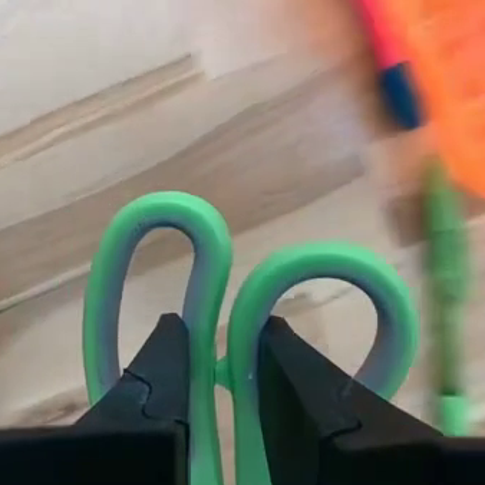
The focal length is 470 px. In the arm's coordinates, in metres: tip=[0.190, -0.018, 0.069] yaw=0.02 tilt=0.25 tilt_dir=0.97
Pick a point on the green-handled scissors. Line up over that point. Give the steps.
Green-handled scissors: at (274, 273)
Spot straight below the gripper: (237, 343)
Error right in the picture: about 0.004 m
Error up in the picture: about 0.019 m
Picture right, in the arm's axes = (cos(yaw), sin(yaw)) = (cos(0.02), sin(0.02)) = (1.000, 0.020)
Picture up, in the arm's axes = (-sin(yaw), cos(yaw)) = (-0.020, 1.000)
Move = error right * picture right + error up * picture up = 0.004 * (1.000, 0.020) + 0.019 * (-0.020, 1.000) = (0.004, 0.019) m
New position = tip + move = (0.190, -0.018) + (0.004, 0.019) = (0.194, 0.001) m
Distance to move = sqrt(0.004^2 + 0.019^2) = 0.019 m
Lined up to begin with (within 0.02 m)? 0.019 < 0.02, so yes
